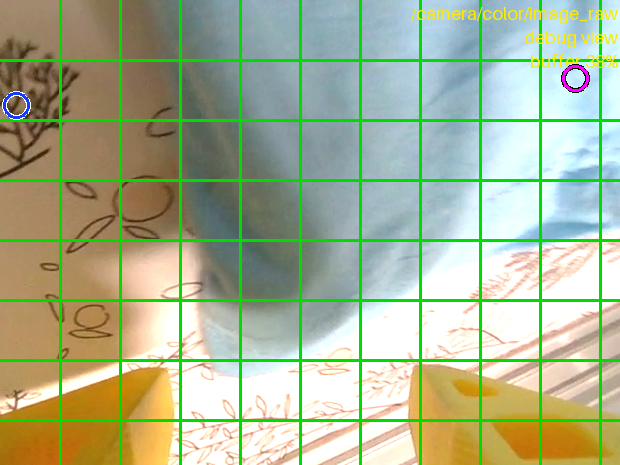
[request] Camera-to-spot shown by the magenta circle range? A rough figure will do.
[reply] About 90 mm
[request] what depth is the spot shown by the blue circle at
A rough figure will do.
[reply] About 63 mm
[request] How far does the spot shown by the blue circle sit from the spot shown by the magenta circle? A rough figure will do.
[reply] About 89 mm
